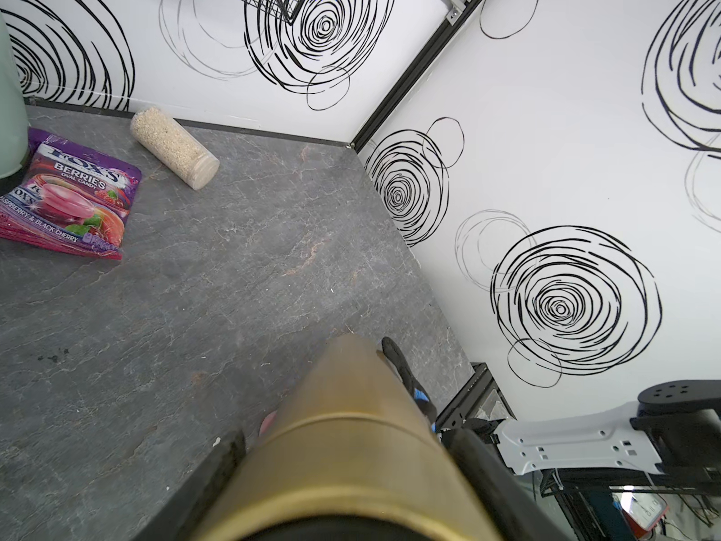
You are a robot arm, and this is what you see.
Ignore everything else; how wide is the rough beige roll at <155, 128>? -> 6.2 cm
